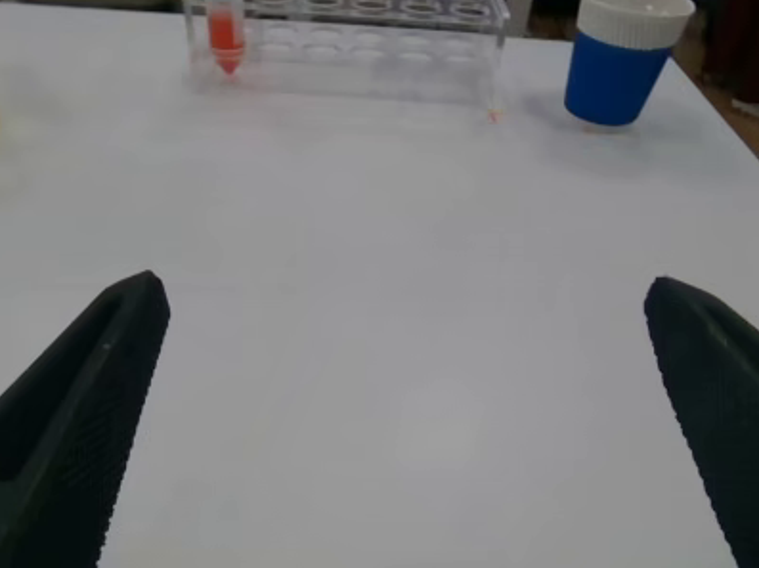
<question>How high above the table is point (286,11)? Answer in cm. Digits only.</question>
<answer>6.1</answer>
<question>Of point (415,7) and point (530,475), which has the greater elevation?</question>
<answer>point (415,7)</answer>
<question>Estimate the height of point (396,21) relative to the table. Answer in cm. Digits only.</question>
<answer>6.3</answer>
